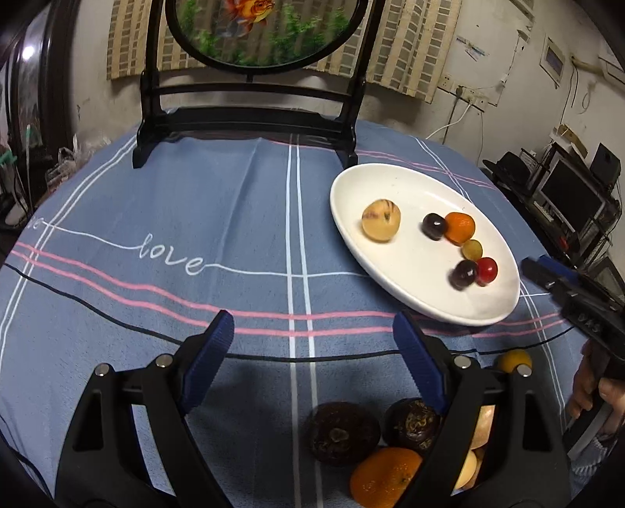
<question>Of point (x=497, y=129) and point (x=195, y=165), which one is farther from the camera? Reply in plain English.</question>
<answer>It would be point (x=497, y=129).</answer>
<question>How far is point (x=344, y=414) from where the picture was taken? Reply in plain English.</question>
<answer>About 4.5 inches.</answer>
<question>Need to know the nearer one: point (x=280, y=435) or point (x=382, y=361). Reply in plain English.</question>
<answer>Point (x=280, y=435) is nearer the lens.</answer>
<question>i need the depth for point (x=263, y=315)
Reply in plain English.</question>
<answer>6.7 inches, roughly.</answer>
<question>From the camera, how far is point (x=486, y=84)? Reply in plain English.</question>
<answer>Roughly 29.9 inches.</answer>
